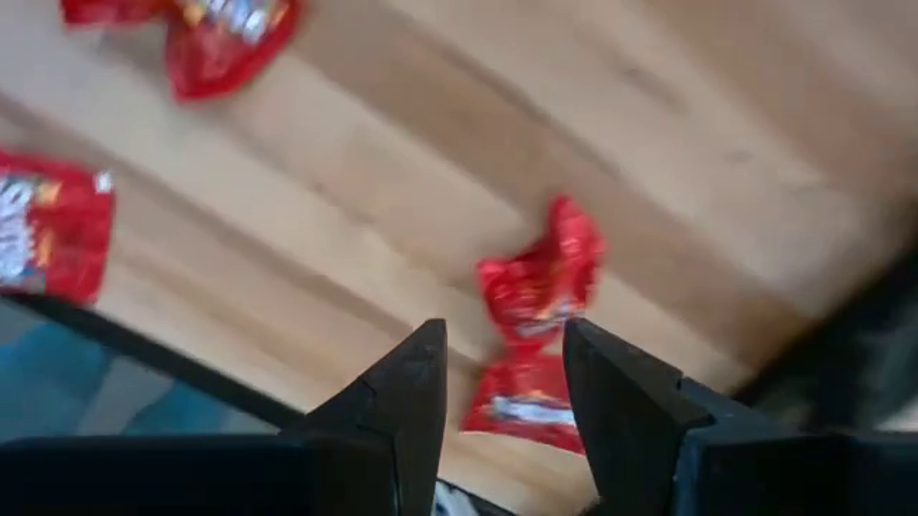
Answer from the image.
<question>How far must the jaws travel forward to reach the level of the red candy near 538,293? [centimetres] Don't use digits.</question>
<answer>Eleven centimetres</answer>
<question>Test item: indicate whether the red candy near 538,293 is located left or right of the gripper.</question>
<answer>Right</answer>
